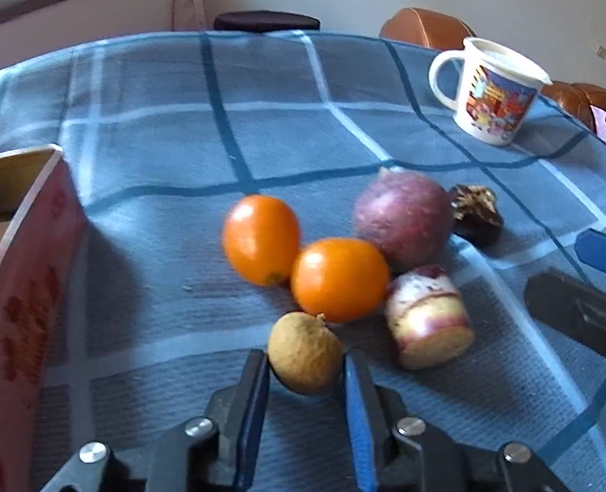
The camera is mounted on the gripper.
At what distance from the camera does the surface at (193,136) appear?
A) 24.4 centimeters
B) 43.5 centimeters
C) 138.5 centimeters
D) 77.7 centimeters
A)
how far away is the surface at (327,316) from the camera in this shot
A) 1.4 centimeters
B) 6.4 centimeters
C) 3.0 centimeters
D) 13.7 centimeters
D)
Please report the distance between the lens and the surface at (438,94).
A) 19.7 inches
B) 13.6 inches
B)
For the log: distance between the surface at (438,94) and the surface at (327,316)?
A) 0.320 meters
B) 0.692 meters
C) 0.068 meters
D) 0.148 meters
A)
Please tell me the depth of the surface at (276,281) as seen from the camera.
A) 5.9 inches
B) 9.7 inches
A)
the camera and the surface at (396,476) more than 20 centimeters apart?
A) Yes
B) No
B)
